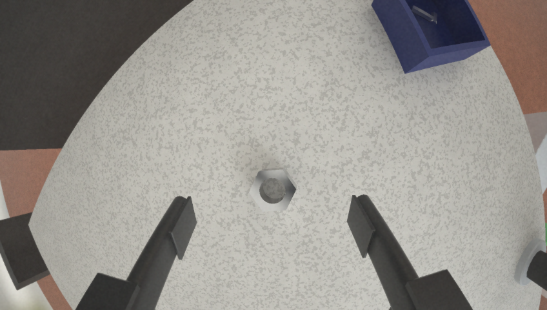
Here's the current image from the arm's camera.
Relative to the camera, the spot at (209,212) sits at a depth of 0.234 m.
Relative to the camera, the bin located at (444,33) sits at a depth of 0.186 m.
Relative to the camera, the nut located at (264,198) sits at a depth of 0.211 m.
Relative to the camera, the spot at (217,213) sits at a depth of 0.233 m.
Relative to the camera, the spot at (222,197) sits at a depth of 0.231 m.
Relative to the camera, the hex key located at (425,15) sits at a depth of 0.181 m.
